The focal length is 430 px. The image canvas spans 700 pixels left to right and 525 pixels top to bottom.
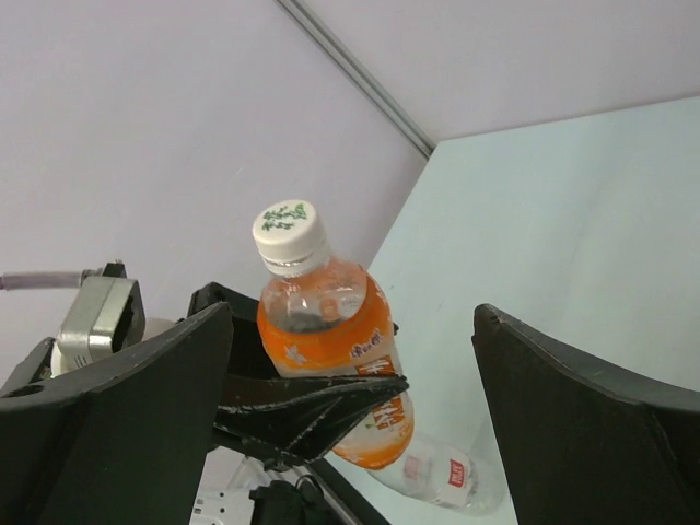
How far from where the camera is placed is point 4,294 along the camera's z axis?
2.101 feet

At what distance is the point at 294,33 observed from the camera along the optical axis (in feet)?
2.725

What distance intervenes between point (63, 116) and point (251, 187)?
313mm

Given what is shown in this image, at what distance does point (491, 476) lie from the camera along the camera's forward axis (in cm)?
47.9

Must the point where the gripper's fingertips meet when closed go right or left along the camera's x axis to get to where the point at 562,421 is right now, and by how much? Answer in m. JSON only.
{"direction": "right", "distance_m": 0.043}

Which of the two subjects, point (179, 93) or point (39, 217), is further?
point (179, 93)

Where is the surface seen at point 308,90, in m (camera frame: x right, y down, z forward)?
(-0.093, -0.354, 0.863)

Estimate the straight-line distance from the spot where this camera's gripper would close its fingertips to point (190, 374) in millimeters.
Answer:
57

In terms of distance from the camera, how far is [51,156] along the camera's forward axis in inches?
25.69

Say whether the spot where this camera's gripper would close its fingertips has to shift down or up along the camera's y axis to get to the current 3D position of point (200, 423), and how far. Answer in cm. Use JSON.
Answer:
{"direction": "down", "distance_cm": 2.7}

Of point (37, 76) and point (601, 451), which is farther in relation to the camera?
point (37, 76)

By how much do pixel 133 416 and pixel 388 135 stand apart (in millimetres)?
960

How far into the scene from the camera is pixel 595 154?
64.9 cm

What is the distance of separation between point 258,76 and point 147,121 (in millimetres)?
223

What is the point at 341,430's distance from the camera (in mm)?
254

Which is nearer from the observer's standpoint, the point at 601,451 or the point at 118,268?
the point at 601,451

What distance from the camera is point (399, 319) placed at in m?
0.771

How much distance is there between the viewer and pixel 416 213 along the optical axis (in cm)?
91.0

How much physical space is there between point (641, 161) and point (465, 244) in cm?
28.3

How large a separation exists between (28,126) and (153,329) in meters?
0.599

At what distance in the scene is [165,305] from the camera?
0.769 m

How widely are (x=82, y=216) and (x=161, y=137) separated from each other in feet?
0.599

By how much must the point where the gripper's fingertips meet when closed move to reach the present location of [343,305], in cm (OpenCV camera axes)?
(-0.4, 0.3, 5.9)

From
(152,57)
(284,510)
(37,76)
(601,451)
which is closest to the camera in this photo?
(601,451)

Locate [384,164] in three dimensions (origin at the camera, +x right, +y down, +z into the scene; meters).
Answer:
(0.068, -0.231, 0.983)

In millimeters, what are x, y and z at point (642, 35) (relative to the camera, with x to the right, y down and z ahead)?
(380, -303, 558)

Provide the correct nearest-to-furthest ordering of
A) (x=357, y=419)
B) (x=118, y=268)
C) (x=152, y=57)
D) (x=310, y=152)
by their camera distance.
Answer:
1. (x=118, y=268)
2. (x=357, y=419)
3. (x=152, y=57)
4. (x=310, y=152)
